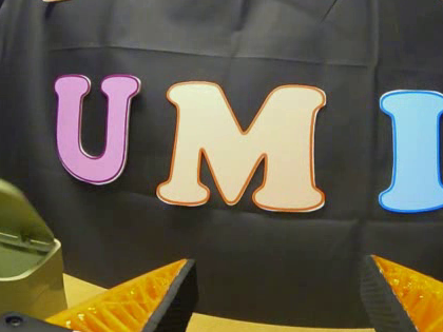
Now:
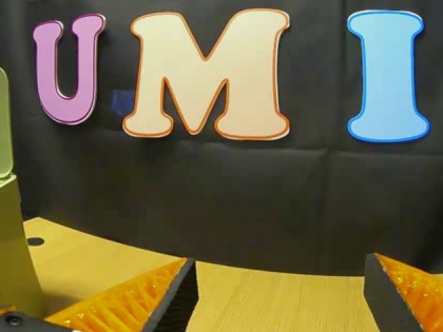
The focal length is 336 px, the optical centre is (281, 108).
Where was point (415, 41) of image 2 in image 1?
[440, 120]
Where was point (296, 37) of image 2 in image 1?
[332, 115]
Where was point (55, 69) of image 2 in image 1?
[79, 125]
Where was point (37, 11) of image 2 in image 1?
[60, 60]
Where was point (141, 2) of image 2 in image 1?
[177, 68]
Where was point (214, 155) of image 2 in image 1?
[250, 224]
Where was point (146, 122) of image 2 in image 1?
[181, 191]
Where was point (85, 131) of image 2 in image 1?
[110, 191]
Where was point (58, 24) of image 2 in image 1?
[85, 79]
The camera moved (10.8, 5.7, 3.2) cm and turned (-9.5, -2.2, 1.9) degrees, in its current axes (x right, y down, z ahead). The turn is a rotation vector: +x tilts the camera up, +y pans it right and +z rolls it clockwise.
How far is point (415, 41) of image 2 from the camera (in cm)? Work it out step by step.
Match in image 1: (440, 120)
Lens distortion: too large to triangulate
Depth by eye ≈ 65.4 cm
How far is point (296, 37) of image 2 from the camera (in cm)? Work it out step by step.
Match in image 1: (332, 115)
Lens distortion: too large to triangulate
Depth by eye ≈ 68.6 cm
